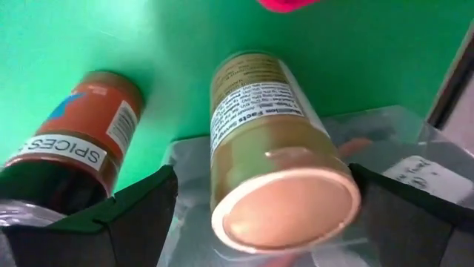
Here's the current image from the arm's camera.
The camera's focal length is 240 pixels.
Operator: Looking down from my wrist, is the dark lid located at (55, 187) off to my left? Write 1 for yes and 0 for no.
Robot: 1
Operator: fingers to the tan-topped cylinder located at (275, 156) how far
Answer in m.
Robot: I estimate 0.032 meters.
